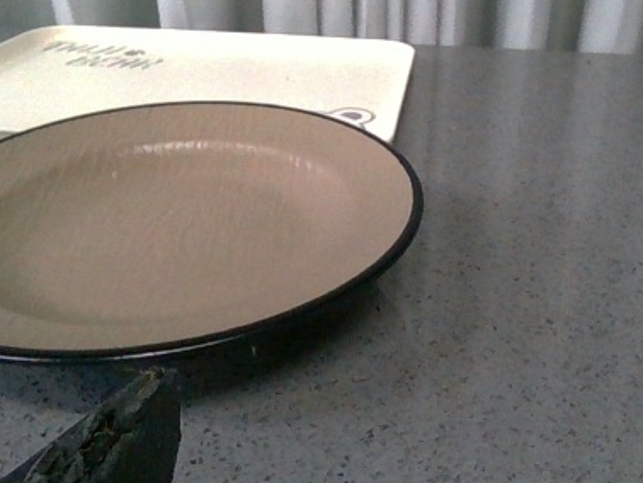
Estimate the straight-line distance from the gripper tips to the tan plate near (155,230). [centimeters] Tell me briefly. approx 25.6 centimeters
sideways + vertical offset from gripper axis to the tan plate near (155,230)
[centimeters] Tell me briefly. It's 11.9 centimeters left and 9.0 centimeters down.
